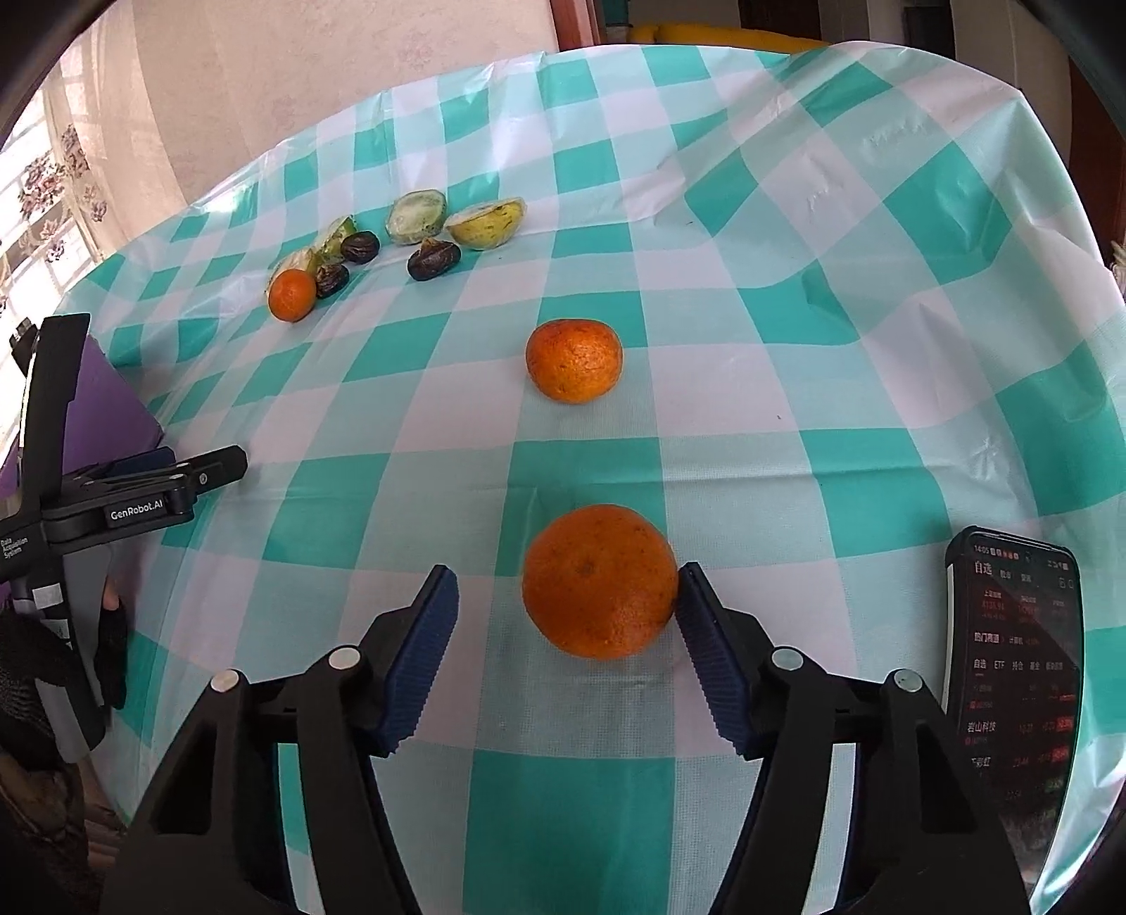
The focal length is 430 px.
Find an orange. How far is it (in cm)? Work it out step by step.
Pixel: (599, 570)
Edges: (522, 582), (677, 582)
Span in pixels = 677 − 522 = 155 px
Real span ≈ 4.0 cm
Distance from the camera = focal length × real span ÷ span in pixels = 430 × 4.0 ÷ 155 = 11.1 cm
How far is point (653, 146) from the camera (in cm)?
30.2
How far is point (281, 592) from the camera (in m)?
0.145
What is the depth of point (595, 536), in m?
0.108
